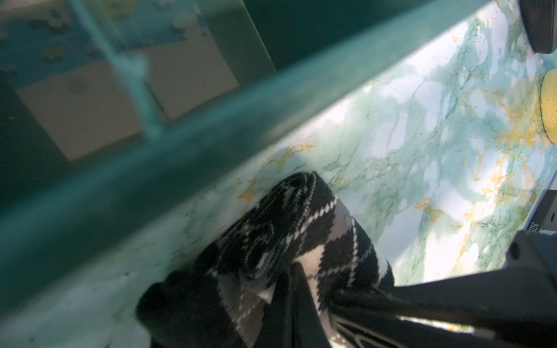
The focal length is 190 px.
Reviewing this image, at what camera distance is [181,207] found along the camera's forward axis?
89 mm

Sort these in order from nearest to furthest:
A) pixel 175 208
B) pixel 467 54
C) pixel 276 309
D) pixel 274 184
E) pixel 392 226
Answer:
1. pixel 276 309
2. pixel 175 208
3. pixel 274 184
4. pixel 392 226
5. pixel 467 54

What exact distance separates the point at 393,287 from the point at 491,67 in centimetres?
26.1

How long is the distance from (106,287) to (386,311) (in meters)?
0.115

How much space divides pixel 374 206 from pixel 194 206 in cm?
11.5

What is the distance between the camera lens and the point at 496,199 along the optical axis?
212 millimetres

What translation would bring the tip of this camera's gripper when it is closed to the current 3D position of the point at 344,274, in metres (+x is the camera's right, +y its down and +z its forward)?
(0.028, 0.001, 0.001)

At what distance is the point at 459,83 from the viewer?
0.607 ft

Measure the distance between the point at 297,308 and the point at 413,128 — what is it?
0.150 m

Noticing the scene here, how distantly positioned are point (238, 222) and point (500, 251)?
0.292 meters

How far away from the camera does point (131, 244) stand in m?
0.081

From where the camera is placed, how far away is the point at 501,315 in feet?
0.216

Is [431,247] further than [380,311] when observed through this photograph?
Yes

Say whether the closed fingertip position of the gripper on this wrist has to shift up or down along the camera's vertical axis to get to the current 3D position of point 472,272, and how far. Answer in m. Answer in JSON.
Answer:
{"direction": "down", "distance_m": 0.050}

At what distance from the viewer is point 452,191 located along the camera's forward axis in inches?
6.95

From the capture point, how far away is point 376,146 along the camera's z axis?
139mm

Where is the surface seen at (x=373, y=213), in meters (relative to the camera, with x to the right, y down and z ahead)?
(0.059, 0.034, 0.137)

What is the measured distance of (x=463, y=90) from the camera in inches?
7.40

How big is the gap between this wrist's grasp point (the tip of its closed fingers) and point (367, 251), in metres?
0.042

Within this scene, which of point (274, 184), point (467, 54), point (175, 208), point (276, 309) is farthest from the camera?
point (467, 54)

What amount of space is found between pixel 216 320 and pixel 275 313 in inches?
1.04

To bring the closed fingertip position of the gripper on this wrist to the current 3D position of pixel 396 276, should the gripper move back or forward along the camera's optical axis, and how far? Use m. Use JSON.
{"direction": "forward", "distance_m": 0.051}

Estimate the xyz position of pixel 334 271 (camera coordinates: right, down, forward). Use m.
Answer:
(0.022, 0.050, 0.094)

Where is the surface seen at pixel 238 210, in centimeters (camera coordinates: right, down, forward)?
(-2.6, 2.3, 9.9)

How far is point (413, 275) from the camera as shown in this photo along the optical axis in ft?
0.503

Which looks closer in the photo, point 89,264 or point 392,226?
point 89,264
